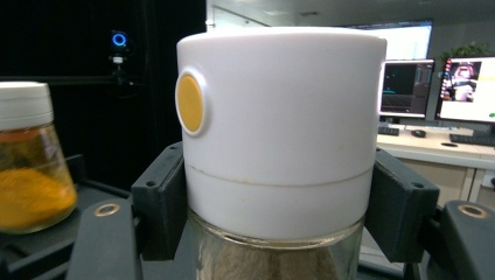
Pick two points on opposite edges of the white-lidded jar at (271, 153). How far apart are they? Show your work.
True size ≈ 5.4 cm
Edges: (183, 153), (375, 153)
Size in the image = 375 − 183 = 192 px
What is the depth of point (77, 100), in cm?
106.1
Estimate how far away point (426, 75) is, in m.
1.460
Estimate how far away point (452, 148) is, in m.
1.129
